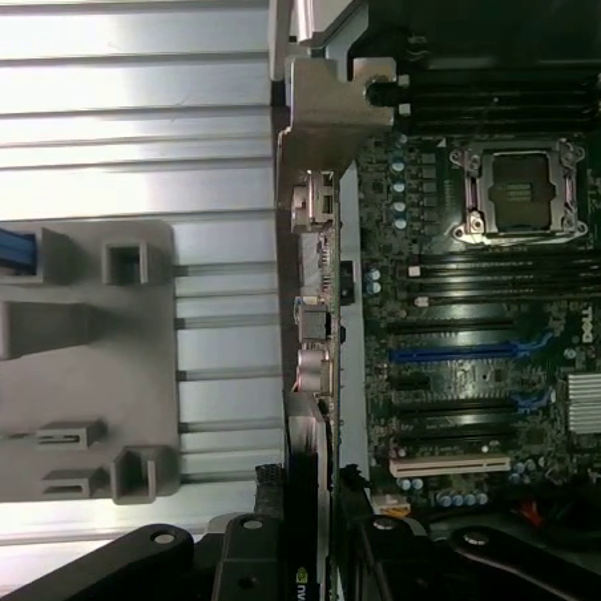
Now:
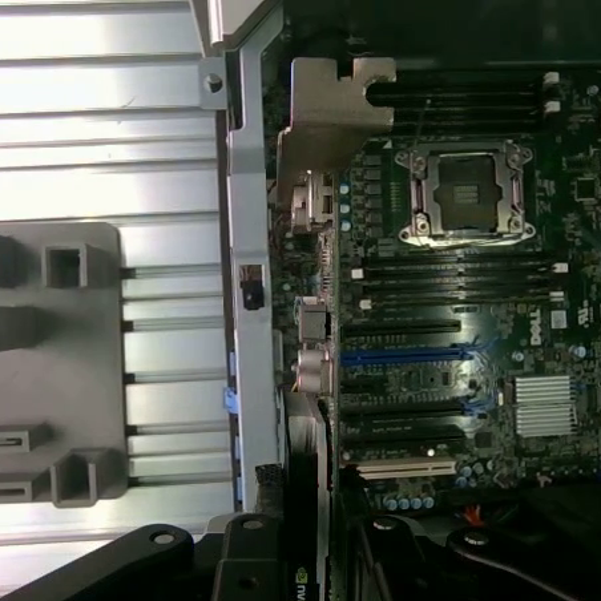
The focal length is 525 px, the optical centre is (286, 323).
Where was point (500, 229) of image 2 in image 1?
[553, 227]
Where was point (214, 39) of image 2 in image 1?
[302, 37]
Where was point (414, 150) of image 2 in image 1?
[468, 149]
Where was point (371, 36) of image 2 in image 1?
[432, 35]
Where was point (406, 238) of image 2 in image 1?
[460, 236]
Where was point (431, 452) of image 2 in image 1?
[485, 449]
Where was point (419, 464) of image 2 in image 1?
[473, 461]
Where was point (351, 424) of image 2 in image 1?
[405, 421]
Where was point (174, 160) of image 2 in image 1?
[229, 158]
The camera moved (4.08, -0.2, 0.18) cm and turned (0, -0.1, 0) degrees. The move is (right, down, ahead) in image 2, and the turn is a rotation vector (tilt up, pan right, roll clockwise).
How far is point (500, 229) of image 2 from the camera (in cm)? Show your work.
Match in image 1: (553, 227)
Lens distortion: small
Corrected for the turn = (553, 227) rotated by (0, 0.1, 0) degrees = (554, 227)
Shift in x = 554 - 500 = 54 px
Pixels from centre = 554 - 286 = 268 px
Depth = (focal length * move right - pixels from centre * move ahead) / shift = (525 * 4.08 - 268 * 0.18) / 54 = (2142 - 48.24) / 54 = 2093.76 / 54 = 38.8 cm
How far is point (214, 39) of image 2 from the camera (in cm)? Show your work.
Match in image 1: (302, 37)
Lens distortion: small
Corrected for the turn = (302, 37) rotated by (0, 0.1, 0) degrees = (303, 37)
Shift in x = 303 - 214 = 89 px
Pixels from centre = 303 - 286 = 17 px
Depth = (focal length * move right - pixels from centre * move ahead) / shift = (525 * 4.08 - 17 * 0.18) / 89 = (2142 - 3.06) / 89 = 2138.94 / 89 = 24.0 cm
